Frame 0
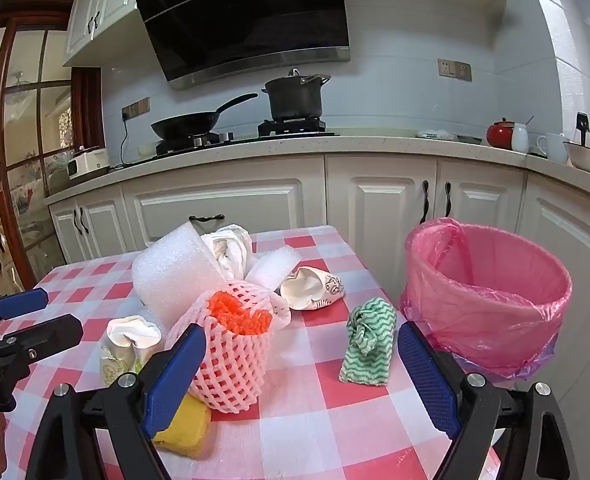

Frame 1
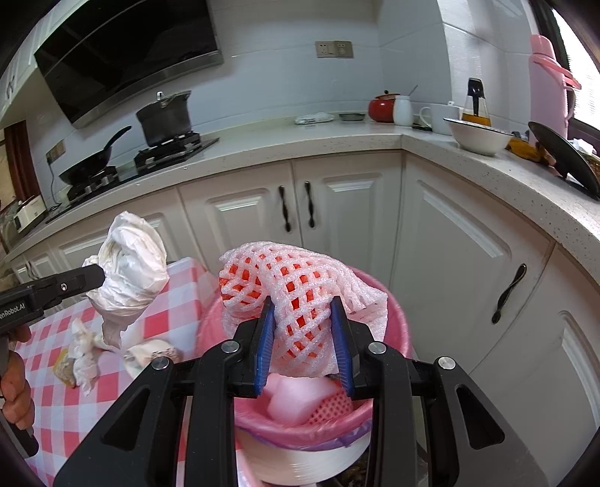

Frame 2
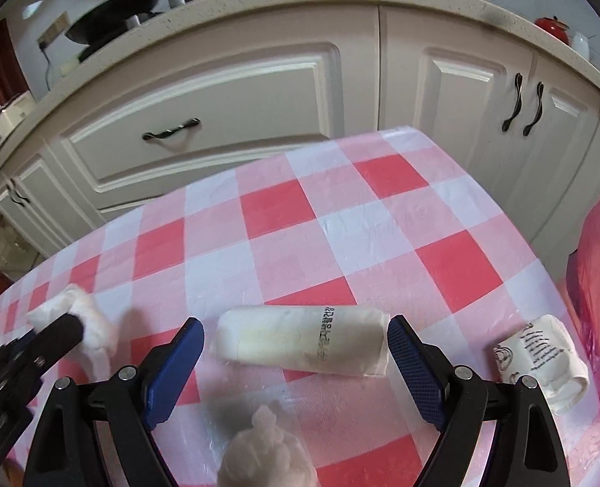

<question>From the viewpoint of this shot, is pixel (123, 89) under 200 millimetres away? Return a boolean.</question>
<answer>false</answer>
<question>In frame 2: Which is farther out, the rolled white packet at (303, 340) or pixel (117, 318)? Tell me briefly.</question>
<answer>It would be pixel (117, 318).</answer>
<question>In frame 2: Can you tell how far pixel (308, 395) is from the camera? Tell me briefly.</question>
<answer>The depth is 128 millimetres.</answer>
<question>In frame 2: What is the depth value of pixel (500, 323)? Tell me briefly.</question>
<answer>The camera is 131 millimetres from pixel (500, 323).</answer>
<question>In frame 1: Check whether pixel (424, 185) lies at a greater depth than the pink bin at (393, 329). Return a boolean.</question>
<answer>true</answer>
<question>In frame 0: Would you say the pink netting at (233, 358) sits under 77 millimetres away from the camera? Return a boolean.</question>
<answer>false</answer>
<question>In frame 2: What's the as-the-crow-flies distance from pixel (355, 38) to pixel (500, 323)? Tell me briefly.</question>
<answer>376 millimetres</answer>
